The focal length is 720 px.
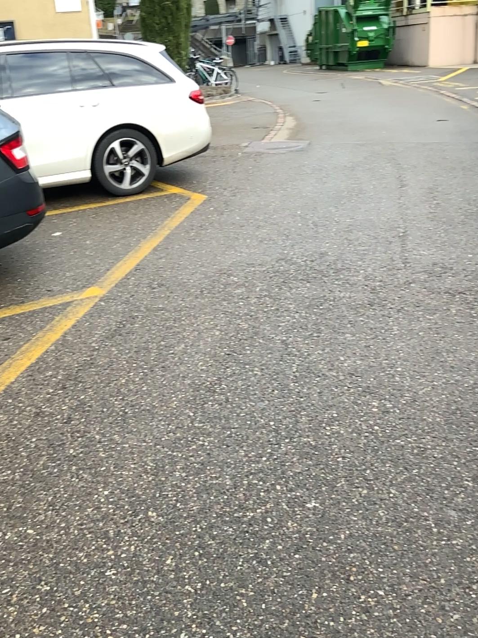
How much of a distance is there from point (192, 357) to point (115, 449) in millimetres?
888

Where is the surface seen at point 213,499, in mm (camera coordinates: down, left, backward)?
(648, 93, -2574)

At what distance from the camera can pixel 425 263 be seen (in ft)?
15.6

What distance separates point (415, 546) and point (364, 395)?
1.02 metres

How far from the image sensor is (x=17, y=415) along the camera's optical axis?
319 centimetres

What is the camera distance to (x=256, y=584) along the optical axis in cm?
216

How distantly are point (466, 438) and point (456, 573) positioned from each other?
0.80 meters

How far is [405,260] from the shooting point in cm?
484

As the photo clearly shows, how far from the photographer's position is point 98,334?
13.1ft

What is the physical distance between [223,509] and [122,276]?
8.82 feet

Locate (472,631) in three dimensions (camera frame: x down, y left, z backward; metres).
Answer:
(0.85, -0.64, -1.98)

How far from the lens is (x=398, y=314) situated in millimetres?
4070

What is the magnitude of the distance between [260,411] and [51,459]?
908 mm

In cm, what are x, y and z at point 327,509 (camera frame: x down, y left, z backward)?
(66, -31, -249)

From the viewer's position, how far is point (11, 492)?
264cm

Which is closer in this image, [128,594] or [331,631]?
[331,631]

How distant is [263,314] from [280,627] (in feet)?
7.74

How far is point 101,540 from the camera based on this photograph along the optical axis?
7.81 feet

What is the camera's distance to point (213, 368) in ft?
11.7
